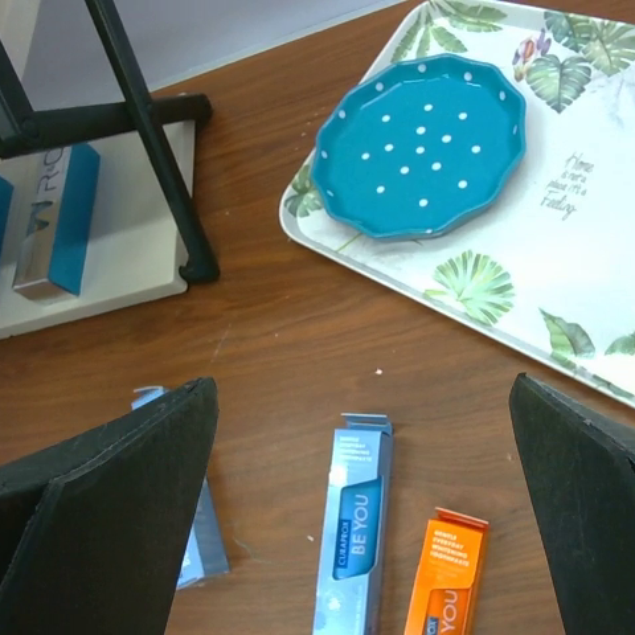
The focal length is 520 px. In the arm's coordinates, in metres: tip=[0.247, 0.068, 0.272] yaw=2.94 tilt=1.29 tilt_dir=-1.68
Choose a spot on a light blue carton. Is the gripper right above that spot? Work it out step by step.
Light blue carton: at (360, 470)
Spot straight below the gripper: (477, 483)
Offset right in the image ≈ -0.078 m
Offset up in the image ≈ 0.008 m
Image right, in the arm's axes = (cos(yaw), sin(yaw)) = (cos(2.94), sin(2.94)) = (-0.980, 0.200)
Image up, in the arm's axes = (-sin(yaw), cos(yaw)) = (-0.200, -0.980)
Move = offset right * image right + offset up * image up = -0.078 * (-0.980, 0.200) + 0.008 * (-0.200, -0.980) = (0.075, -0.023) m
Target = tip + move = (0.247, 0.068) + (0.075, -0.023) = (0.322, 0.045) m
Length of the move = sqrt(0.075^2 + (-0.023)^2) = 0.078 m
Lined up (within 0.02 m)? 0.078 >= 0.02, so no
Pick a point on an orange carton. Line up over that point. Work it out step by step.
Orange carton: at (454, 543)
Spot straight below the gripper: (477, 483)
Offset right in the image ≈ -0.014 m
Offset up in the image ≈ -0.040 m
Image right, in the arm's axes = (cos(yaw), sin(yaw)) = (cos(2.94), sin(2.94)) = (-0.980, 0.200)
Image up, in the arm's axes = (-sin(yaw), cos(yaw)) = (-0.200, -0.980)
Move = offset right * image right + offset up * image up = -0.014 * (-0.980, 0.200) + (-0.040) * (-0.200, -0.980) = (0.022, 0.036) m
Target = tip + move = (0.247, 0.068) + (0.022, 0.036) = (0.269, 0.104) m
Length of the move = sqrt(0.022^2 + 0.036^2) = 0.042 m
Lined up before the move (within 0.02 m)? 0.042 >= 0.02, so no
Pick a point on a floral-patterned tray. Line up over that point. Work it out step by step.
Floral-patterned tray: at (622, 261)
Spot straight below the gripper: (477, 483)
Offset right in the image ≈ 0.123 m
Offset up in the image ≈ 0.157 m
Image right, in the arm's axes = (cos(yaw), sin(yaw)) = (cos(2.94), sin(2.94)) = (-0.980, 0.200)
Image up, in the arm's axes = (-sin(yaw), cos(yaw)) = (-0.200, -0.980)
Move = offset right * image right + offset up * image up = 0.123 * (-0.980, 0.200) + 0.157 * (-0.200, -0.980) = (-0.152, -0.129) m
Target = tip + move = (0.247, 0.068) + (-0.152, -0.129) = (0.095, -0.061) m
Length of the move = sqrt((-0.152)^2 + (-0.129)^2) = 0.199 m
Lined up before the move (within 0.02 m)? 0.199 >= 0.02, so no
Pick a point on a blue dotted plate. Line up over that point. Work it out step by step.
Blue dotted plate: at (422, 144)
Spot straight below the gripper: (477, 483)
Offset right in the image ≈ -0.021 m
Offset up in the image ≈ 0.294 m
Image right, in the arm's axes = (cos(yaw), sin(yaw)) = (cos(2.94), sin(2.94)) = (-0.980, 0.200)
Image up, in the arm's axes = (-sin(yaw), cos(yaw)) = (-0.200, -0.980)
Move = offset right * image right + offset up * image up = -0.021 * (-0.980, 0.200) + 0.294 * (-0.200, -0.980) = (-0.038, -0.292) m
Target = tip + move = (0.247, 0.068) + (-0.038, -0.292) = (0.209, -0.224) m
Length of the move = sqrt((-0.038)^2 + (-0.292)^2) = 0.294 m
Lined up before the move (within 0.02 m)? 0.294 >= 0.02, so no
